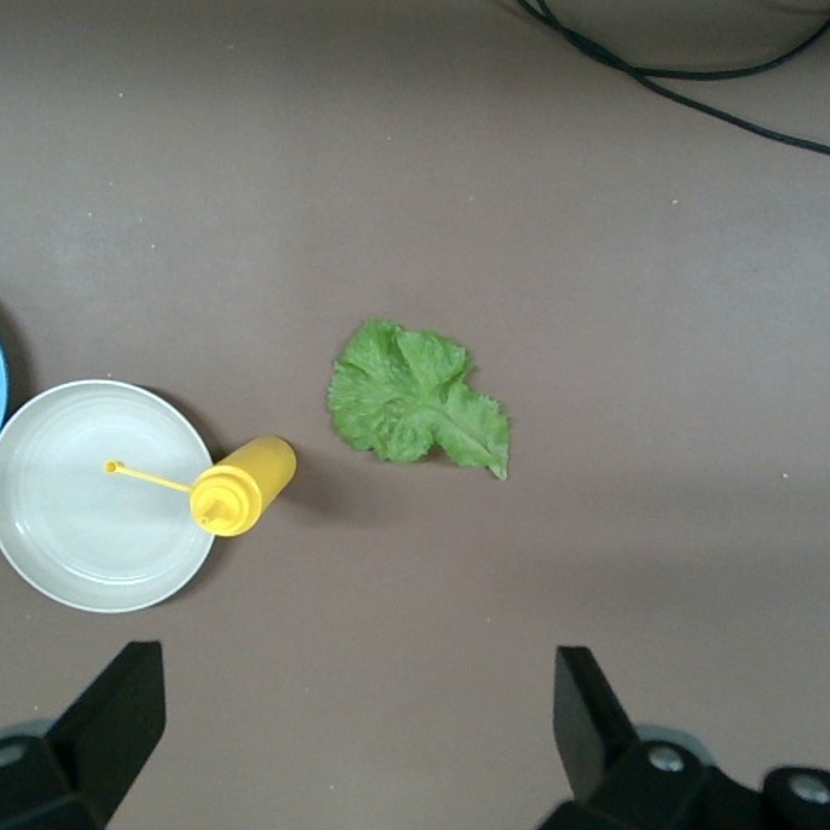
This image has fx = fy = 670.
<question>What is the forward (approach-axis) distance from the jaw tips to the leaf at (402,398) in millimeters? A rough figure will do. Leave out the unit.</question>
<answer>394</answer>
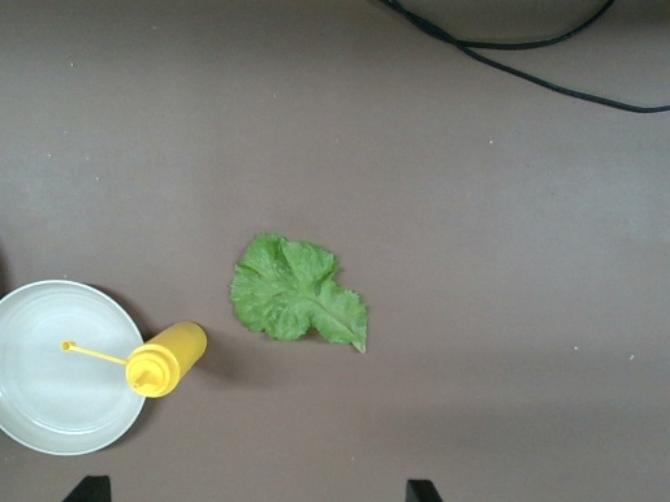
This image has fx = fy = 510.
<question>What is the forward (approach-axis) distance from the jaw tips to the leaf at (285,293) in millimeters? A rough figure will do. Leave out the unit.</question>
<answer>394</answer>
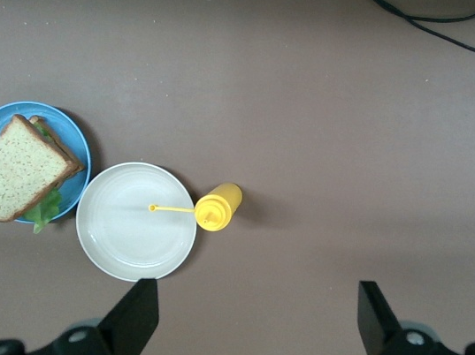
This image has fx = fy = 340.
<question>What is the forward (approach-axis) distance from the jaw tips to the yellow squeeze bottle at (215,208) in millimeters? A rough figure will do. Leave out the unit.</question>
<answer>268</answer>
